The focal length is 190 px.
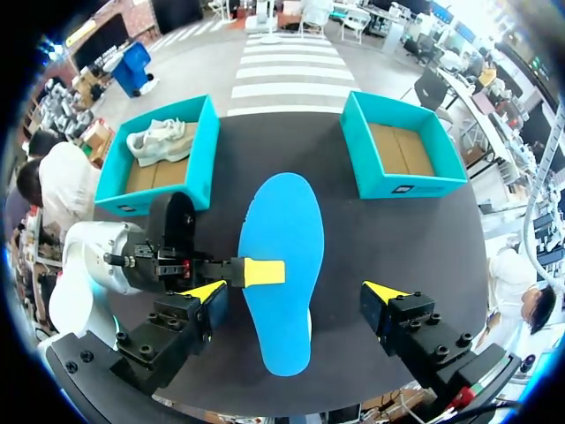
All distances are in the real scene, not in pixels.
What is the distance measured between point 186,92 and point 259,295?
8.090 ft

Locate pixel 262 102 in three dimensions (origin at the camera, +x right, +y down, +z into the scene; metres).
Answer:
(-0.318, -1.125, 1.563)

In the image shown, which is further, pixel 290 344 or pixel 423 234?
pixel 423 234

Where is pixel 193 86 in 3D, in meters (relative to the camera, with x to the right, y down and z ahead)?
(-1.245, -1.614, 1.610)

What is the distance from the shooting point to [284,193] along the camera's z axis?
0.20 meters

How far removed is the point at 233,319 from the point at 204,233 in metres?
0.23

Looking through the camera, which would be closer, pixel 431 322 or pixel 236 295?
pixel 431 322

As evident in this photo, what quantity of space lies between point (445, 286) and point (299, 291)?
1.928ft

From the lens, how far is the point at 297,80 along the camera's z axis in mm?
1706

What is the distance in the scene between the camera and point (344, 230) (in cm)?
46.8

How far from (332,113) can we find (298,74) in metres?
1.78

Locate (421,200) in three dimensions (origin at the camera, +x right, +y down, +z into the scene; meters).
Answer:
(0.420, -0.057, 0.513)

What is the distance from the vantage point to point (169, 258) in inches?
5.21

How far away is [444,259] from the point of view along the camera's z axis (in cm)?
46.6

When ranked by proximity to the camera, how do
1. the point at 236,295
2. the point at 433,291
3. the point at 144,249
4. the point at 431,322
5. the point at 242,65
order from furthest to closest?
the point at 242,65
the point at 433,291
the point at 236,295
the point at 144,249
the point at 431,322

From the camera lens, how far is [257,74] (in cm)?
170.4

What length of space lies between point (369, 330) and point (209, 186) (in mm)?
577

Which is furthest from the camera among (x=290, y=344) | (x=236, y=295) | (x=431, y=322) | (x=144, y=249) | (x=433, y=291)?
(x=433, y=291)

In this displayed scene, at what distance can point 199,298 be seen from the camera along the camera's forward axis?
0.249 feet

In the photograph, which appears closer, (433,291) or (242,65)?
(433,291)

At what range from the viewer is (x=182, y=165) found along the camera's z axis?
0.48m

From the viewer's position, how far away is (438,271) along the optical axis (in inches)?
17.85

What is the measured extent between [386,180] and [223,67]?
2.61 m
